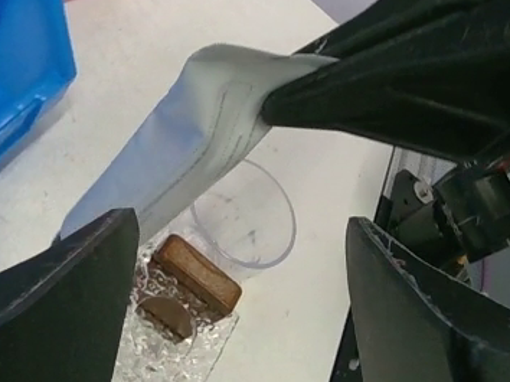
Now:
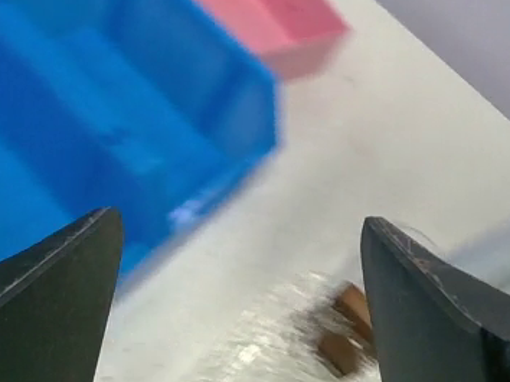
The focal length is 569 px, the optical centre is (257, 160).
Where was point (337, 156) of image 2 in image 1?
[154, 79]
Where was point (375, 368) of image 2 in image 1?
[213, 317]
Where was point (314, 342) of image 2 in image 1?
[140, 302]
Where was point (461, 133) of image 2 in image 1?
[291, 43]
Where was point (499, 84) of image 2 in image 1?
out of view
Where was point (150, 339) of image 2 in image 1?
out of view
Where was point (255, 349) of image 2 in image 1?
hidden
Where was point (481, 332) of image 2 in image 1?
on the gripper
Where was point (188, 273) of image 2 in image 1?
out of view
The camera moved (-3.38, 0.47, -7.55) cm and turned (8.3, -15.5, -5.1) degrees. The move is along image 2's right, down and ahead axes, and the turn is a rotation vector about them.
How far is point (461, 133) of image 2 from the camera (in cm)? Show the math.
In image 1: (291, 43)
Lens distortion: small
With the camera's turn undone = (291, 43) rotated by (-8.3, 15.5, 5.1) degrees = (457, 134)
Shift in x = 457 - 461 = -4 px, too small to triangulate
Depth by eye: about 72.5 cm
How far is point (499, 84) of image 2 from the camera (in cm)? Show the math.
In image 1: out of view, so can't triangulate
Depth by eye: about 80.8 cm
